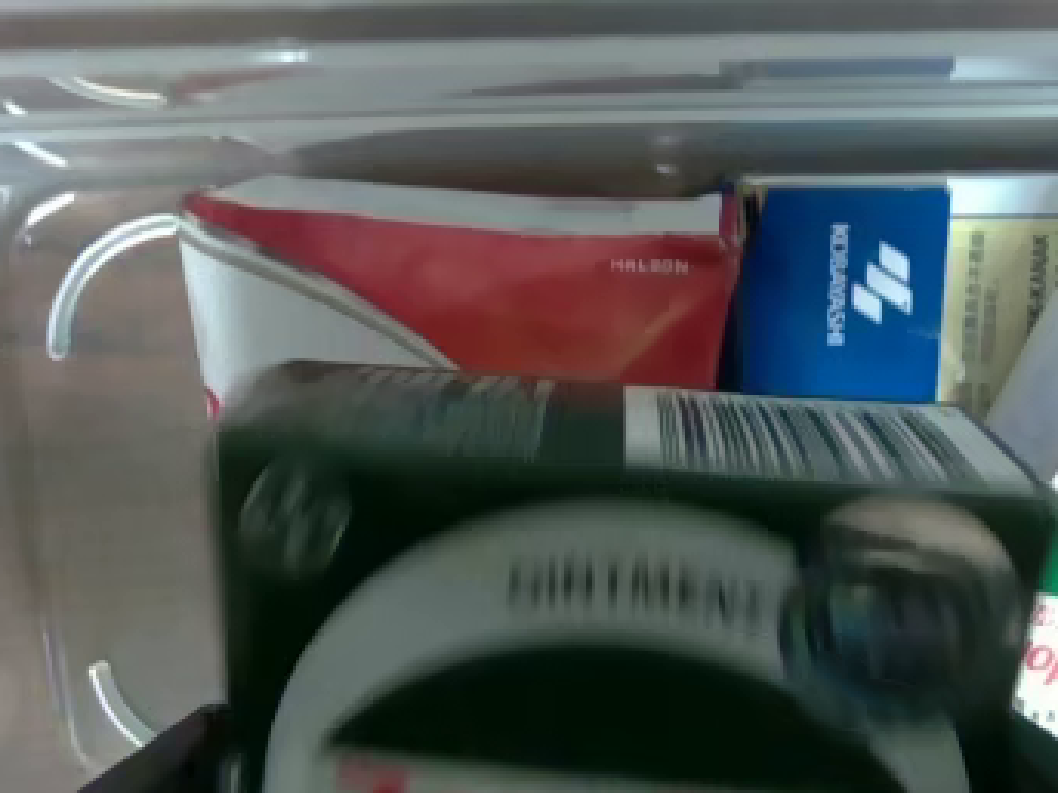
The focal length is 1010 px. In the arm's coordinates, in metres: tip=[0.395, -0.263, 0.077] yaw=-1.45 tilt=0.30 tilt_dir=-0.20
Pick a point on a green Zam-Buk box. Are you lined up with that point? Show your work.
Green Zam-Buk box: at (627, 612)
Spot straight below the gripper: (570, 751)
Gap right in the image ≈ 0.002 m
Gap up in the image ≈ 0.023 m
Image right, in the arm's axes = (cos(yaw), sin(yaw)) = (cos(-1.45), sin(-1.45)) = (0.121, -0.993)
Image up, in the arm's axes = (-sin(yaw), cos(yaw)) = (0.993, 0.121)
Move = gap right × image right + gap up × image up = 0.002 × (0.121, -0.993) + 0.023 × (0.993, 0.121) = (0.023, 0.001) m
Target = tip + move = (0.395, -0.263) + (0.023, 0.001) = (0.418, -0.262) m
Distance to move = √(0.023² + 0.001²) = 0.023 m
Lined up (within 0.02 m)? 0.023 ≥ 0.02, so no
